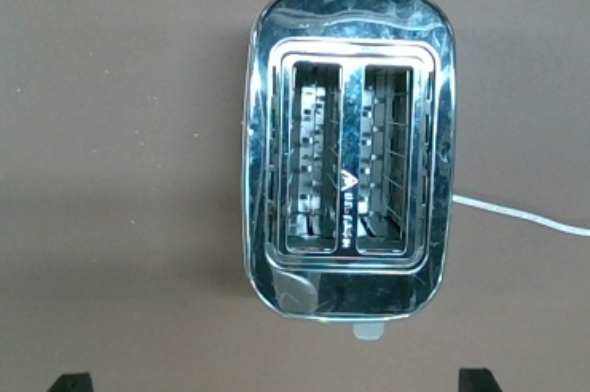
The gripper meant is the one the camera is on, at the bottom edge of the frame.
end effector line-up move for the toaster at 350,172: Right by 3.7 cm; up by 1.5 cm.
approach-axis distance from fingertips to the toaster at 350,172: 29.1 cm.
